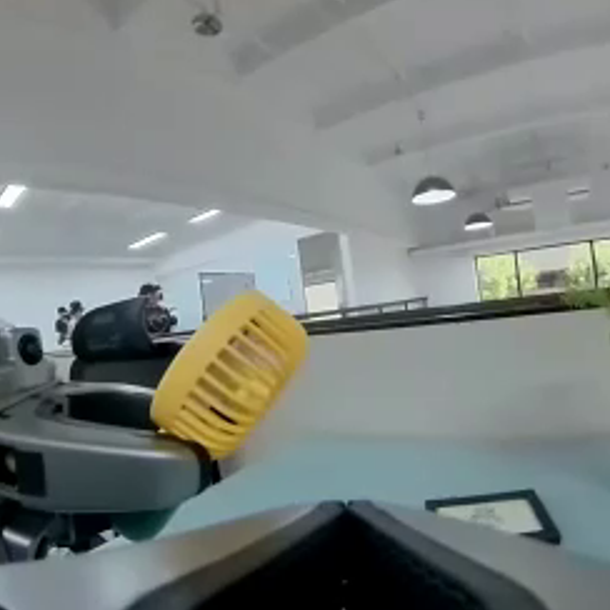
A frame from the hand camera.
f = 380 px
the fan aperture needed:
1.6 inches
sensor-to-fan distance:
5.4 inches
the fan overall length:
2.6 inches
